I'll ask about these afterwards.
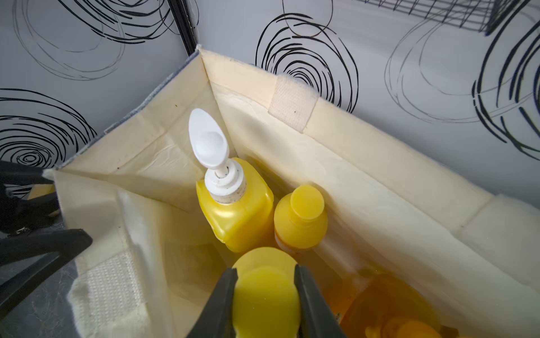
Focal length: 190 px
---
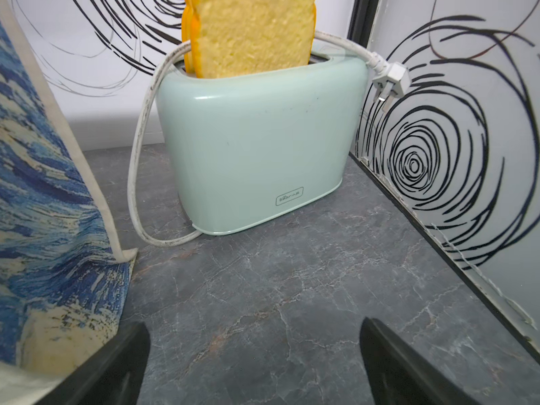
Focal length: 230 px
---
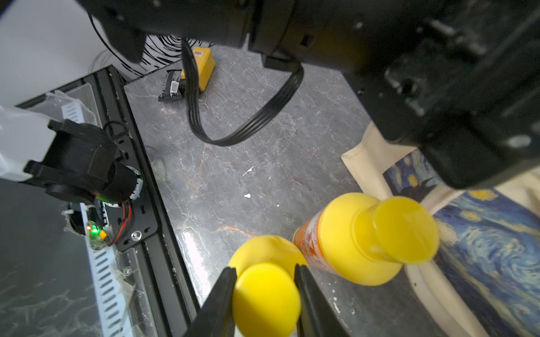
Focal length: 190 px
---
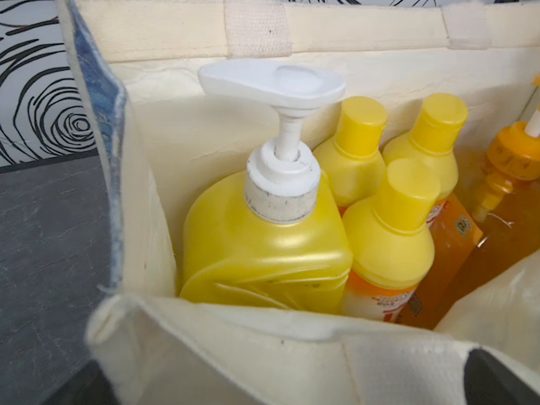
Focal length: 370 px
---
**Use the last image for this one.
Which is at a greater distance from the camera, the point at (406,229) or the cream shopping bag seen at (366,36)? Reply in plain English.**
The cream shopping bag seen at (366,36) is the more distant one.

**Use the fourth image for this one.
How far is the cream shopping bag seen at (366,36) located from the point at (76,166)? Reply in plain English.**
Roughly 16.3 in in a straight line.

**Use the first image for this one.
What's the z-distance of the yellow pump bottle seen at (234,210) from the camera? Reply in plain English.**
It's about 6.9 in away.

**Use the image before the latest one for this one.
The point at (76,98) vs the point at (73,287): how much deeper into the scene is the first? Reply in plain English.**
Estimated 5.4 in.

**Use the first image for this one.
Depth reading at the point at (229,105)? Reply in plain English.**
Approximately 8.1 in.

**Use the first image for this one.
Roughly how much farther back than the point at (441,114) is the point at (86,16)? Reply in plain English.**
The gap is 3.2 in.

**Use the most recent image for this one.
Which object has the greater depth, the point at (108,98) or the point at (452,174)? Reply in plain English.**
It would be the point at (452,174).

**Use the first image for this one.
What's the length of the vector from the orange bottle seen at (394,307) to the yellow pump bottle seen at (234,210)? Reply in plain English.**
It comes to 6.3 in.

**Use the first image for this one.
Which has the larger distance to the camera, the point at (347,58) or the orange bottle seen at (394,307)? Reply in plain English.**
The point at (347,58).

